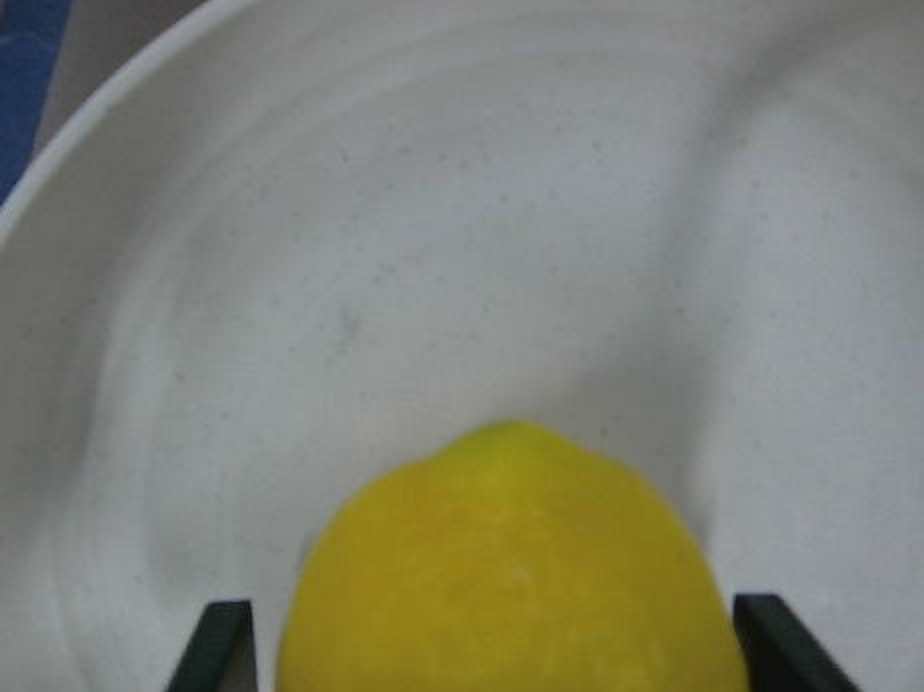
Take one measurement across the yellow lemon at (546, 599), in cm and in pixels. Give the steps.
Real size ≈ 5.7 cm
Edge pixels: (295, 599), (721, 599)
Apparent size = 721 - 295 = 426 px
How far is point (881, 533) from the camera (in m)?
0.154
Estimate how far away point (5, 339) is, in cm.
13.1
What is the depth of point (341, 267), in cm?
14.6
